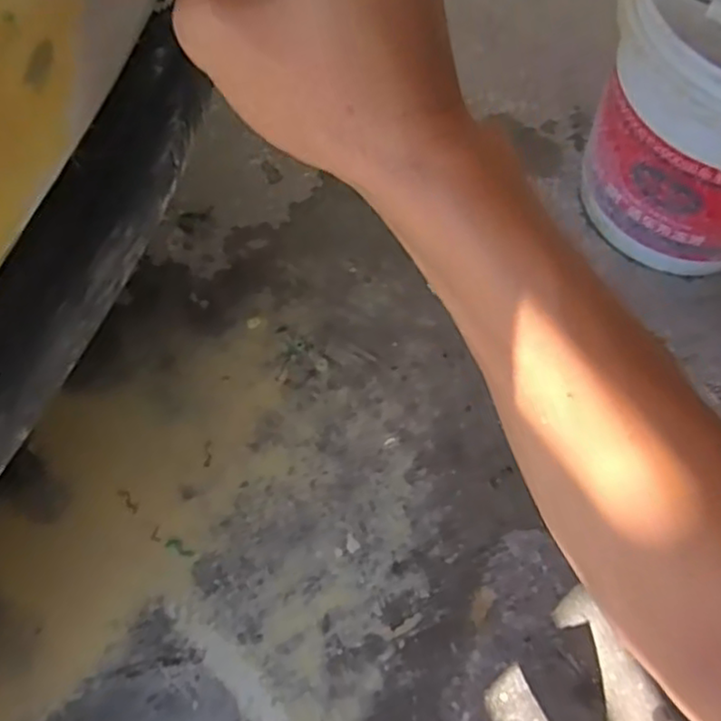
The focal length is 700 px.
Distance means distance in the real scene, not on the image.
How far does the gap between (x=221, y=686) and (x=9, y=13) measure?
50.1 cm

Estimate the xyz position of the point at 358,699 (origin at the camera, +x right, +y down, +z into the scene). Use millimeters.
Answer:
(2, 265, 560)

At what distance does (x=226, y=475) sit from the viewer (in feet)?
2.113

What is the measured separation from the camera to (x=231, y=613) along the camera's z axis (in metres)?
0.595

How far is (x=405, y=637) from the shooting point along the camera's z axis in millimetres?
579

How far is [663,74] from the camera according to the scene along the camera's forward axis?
52.1 cm

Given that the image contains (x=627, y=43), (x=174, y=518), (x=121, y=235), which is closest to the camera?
(x=121, y=235)

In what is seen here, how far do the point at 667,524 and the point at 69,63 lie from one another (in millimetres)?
261

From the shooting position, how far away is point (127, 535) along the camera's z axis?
62.4 cm

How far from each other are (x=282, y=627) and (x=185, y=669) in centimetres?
7.8

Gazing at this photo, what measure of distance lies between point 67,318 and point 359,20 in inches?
7.87

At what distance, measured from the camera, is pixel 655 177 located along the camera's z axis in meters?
0.612

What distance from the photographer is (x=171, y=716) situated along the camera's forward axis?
56.3 centimetres

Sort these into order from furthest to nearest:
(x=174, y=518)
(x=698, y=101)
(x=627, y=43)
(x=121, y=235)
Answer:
(x=174, y=518), (x=627, y=43), (x=698, y=101), (x=121, y=235)

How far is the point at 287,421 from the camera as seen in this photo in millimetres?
662

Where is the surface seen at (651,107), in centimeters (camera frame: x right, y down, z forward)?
(24.5, -21.2, 55.4)

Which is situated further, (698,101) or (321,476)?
(321,476)

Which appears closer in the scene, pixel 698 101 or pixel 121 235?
pixel 121 235

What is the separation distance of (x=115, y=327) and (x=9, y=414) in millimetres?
396

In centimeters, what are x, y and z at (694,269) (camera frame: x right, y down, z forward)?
(35.4, -9.6, 69.8)

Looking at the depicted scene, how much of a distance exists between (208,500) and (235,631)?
0.369 ft

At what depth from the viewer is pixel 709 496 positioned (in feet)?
0.778

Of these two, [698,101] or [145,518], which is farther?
[145,518]
